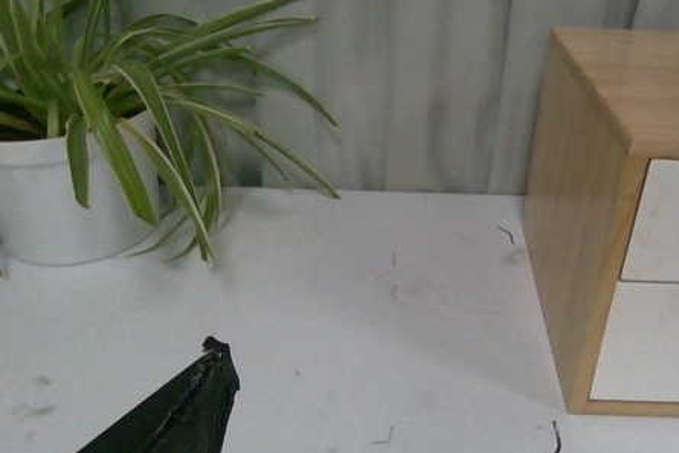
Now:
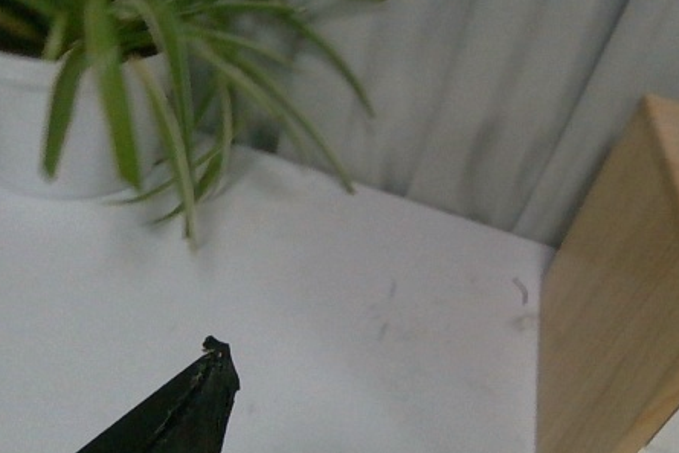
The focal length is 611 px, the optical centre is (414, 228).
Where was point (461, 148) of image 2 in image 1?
[419, 130]
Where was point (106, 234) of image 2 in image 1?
[135, 279]
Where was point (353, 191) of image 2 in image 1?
[338, 196]
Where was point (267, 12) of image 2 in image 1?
[223, 59]
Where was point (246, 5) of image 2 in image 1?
[204, 56]
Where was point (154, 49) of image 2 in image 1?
[138, 108]
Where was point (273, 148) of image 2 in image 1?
[259, 182]
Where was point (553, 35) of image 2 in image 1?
[464, 8]
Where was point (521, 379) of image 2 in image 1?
[523, 298]
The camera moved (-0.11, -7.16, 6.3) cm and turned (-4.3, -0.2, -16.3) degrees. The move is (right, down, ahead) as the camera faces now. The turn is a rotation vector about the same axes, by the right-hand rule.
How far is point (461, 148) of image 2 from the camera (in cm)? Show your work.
Same point in image 1: (419, 130)
Lens distortion: small
Corrected for the turn = (419, 130) rotated by (4.3, 0.2, 16.3) degrees = (455, 89)
Shift in y = 89 - 148 = -59 px
Pixels from centre = 89 - 228 = -139 px
Depth = (focal length * move down - pixels from centre * move ahead) / shift = (611 * (-7.16) - (-139) * 6.3) / (-59) = (-4374.76 - (-875.7)) / (-59) = -3499.06 / (-59) = 59.3 cm
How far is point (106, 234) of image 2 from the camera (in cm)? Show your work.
Same point in image 1: (135, 279)
Lens distortion: small
Corrected for the turn = (135, 279) rotated by (4.3, 0.2, 16.3) degrees = (141, 154)
Shift in y = 154 - 234 = -80 px
Pixels from centre = 154 - 228 = -74 px
Depth = (focal length * move down - pixels from centre * move ahead) / shift = (611 * (-7.16) - (-74) * 6.3) / (-80) = (-4374.76 - (-466.2)) / (-80) = -3908.56 / (-80) = 48.9 cm
